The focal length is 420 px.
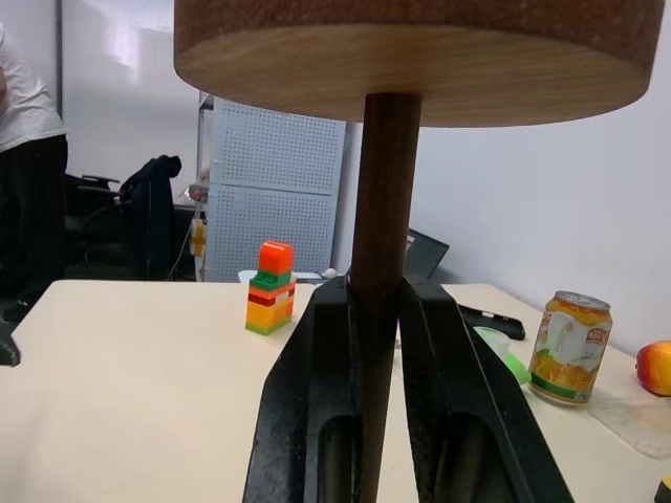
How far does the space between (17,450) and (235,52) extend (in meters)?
0.35

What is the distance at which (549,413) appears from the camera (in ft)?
1.45

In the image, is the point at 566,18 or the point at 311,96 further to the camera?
the point at 311,96

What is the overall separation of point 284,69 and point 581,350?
18.74 inches

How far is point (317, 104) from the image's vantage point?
97 mm

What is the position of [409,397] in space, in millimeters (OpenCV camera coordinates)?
(14, 26, 73)

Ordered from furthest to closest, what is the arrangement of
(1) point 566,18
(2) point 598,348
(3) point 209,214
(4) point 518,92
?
(3) point 209,214
(2) point 598,348
(4) point 518,92
(1) point 566,18

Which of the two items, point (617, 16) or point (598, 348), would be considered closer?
point (617, 16)

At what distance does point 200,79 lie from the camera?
82 mm

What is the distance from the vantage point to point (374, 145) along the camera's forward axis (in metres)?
0.09

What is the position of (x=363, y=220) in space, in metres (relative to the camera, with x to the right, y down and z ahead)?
(0.007, -0.007, 0.089)

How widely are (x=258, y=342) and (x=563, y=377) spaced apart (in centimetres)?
34.7

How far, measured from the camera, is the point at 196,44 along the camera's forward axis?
6.4 cm

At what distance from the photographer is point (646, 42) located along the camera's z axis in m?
0.06

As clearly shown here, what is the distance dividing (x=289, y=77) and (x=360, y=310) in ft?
0.16

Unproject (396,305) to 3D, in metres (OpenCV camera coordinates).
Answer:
(0.015, 0.012, 0.091)

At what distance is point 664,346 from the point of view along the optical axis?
1.671ft

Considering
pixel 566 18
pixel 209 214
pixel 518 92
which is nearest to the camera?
pixel 566 18

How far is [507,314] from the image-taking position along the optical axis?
2.403 ft

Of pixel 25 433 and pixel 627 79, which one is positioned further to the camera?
pixel 25 433

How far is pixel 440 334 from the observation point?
71mm

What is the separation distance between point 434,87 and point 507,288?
0.89 m
